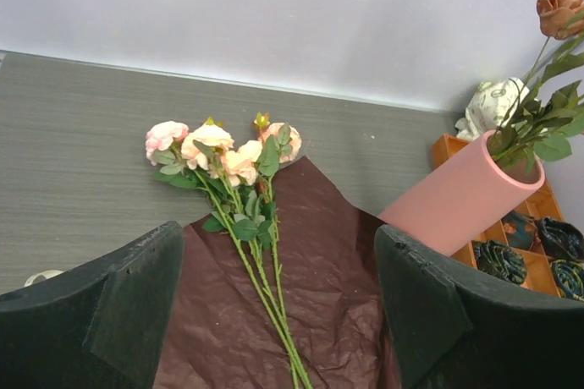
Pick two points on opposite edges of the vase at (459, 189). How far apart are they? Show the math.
Physical size ≈ 9.8 cm
Edge pixels: (441, 165), (489, 227)
Size in the image = √((489 - 441)² + (227 - 165)²) = 78 px
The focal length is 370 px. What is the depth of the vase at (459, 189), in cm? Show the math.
Distance = focal length × physical size / size in the image = 370 × 9.8 / 78 = 46.5 cm
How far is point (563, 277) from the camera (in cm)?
65.8
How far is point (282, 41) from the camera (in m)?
0.716
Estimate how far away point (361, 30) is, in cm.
72.1
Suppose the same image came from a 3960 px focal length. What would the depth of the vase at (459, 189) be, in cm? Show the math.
Distance = focal length × physical size / size in the image = 3960 × 9.8 / 78 = 497.5 cm
